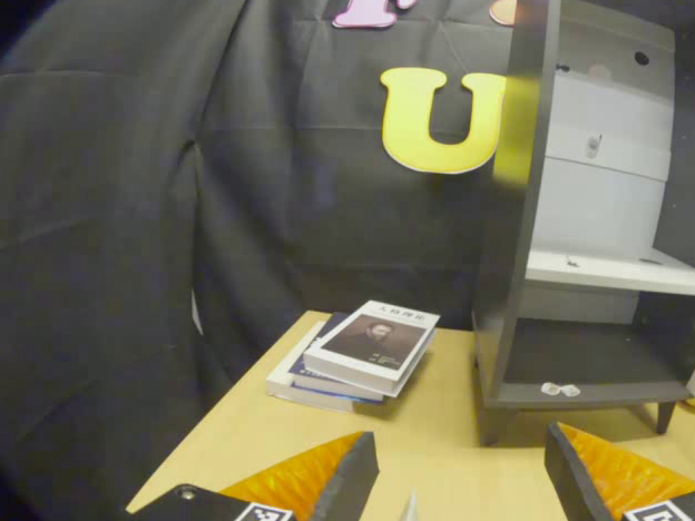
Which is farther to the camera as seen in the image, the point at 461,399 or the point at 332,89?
the point at 332,89

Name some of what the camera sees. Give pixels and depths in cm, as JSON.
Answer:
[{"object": "wooden table", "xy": [485, 488], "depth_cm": 39.1}, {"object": "dark cabinet", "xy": [529, 196], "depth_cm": 34.3}]

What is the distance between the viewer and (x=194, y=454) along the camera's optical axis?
46.9cm

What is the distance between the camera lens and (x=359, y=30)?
2.639 feet

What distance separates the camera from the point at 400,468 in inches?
17.95

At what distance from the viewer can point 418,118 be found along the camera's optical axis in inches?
31.88

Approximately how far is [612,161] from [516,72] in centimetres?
30.0

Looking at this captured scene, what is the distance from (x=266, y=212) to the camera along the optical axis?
93.7 cm

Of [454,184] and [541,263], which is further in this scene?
[454,184]

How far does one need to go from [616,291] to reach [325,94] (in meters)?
0.896

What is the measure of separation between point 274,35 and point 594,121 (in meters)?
0.891

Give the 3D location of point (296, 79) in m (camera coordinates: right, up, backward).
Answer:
(-0.177, 0.546, -0.854)

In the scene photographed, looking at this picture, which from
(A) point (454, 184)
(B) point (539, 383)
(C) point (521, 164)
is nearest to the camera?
(C) point (521, 164)

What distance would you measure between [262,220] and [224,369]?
1.821ft

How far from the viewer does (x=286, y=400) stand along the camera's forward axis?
634mm

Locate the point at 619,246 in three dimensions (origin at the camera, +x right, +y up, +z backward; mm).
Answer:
(564, 38, -587)

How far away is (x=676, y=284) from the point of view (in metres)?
0.325

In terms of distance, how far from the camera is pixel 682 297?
1.358 ft
